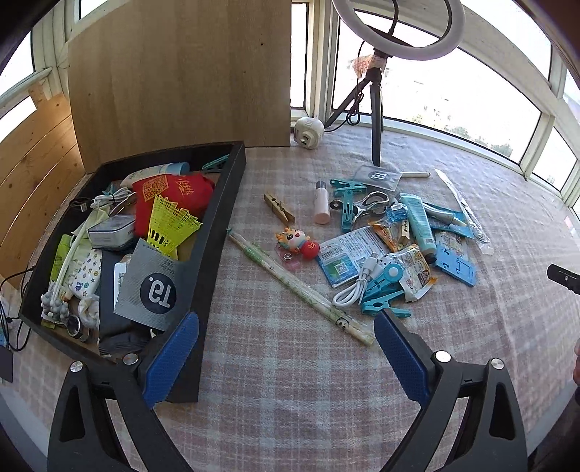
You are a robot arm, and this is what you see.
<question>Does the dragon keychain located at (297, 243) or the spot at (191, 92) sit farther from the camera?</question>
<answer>Between the spot at (191, 92) and the dragon keychain located at (297, 243), the one that lies farther from the camera is the spot at (191, 92).</answer>
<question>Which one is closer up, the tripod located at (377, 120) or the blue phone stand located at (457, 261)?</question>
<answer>Between the blue phone stand located at (457, 261) and the tripod located at (377, 120), the nearer to the camera turns out to be the blue phone stand.</answer>
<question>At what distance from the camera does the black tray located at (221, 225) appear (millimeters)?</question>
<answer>Measured from the camera, the black tray located at (221, 225) is 247 millimeters away.</answer>
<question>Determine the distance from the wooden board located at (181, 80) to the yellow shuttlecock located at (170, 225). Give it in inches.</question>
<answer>The distance separating the wooden board located at (181, 80) and the yellow shuttlecock located at (170, 225) is roughly 12.2 inches.</answer>
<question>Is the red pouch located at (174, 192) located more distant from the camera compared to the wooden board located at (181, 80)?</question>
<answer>no</answer>
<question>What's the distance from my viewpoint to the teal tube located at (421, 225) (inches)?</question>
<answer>The z-distance from the camera to the teal tube located at (421, 225) is 10.0 inches.</answer>
